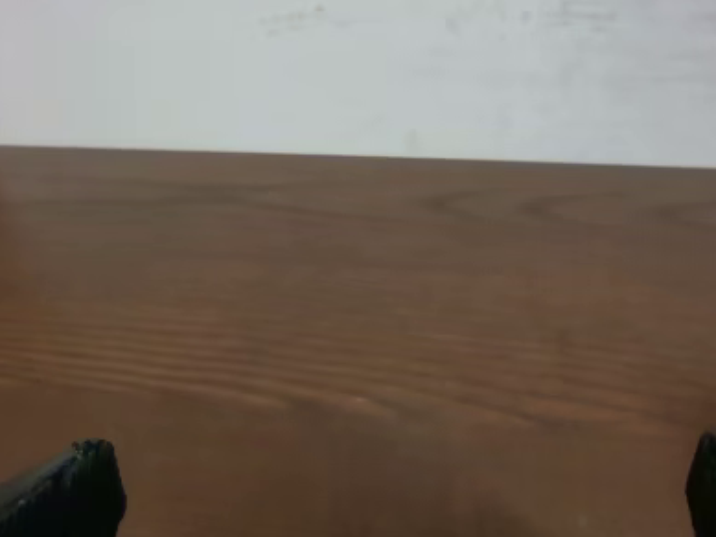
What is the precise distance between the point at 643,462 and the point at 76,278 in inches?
15.62

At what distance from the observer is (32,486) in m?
0.078

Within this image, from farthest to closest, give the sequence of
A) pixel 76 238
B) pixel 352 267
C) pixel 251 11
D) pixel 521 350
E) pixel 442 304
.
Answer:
pixel 251 11 > pixel 76 238 > pixel 352 267 > pixel 442 304 > pixel 521 350

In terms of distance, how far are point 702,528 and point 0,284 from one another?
0.483m

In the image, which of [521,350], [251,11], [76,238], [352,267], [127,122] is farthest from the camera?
[127,122]

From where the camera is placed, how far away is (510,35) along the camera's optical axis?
0.535m

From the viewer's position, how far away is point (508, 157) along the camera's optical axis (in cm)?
59.9

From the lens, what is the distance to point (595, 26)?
51.8cm

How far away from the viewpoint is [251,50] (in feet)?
1.920

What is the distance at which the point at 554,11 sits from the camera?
51.7 cm

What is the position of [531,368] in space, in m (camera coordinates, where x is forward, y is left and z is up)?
(0.351, -0.103, -0.059)

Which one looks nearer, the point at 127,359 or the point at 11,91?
the point at 127,359

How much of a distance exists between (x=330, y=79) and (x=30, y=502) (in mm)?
555

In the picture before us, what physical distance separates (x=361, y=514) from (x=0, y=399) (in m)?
0.221

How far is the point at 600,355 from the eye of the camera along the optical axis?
358mm

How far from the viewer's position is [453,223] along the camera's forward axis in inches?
19.60

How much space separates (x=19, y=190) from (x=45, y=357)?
0.914 ft

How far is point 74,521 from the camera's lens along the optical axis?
0.280ft

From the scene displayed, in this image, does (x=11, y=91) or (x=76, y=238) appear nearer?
(x=76, y=238)

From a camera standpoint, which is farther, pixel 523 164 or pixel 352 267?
pixel 523 164

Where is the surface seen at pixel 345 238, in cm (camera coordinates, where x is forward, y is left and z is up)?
(48.8, 1.0, 2.5)

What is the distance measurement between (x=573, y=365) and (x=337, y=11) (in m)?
0.386

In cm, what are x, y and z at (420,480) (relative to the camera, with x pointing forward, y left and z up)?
(29.1, -3.1, -10.3)
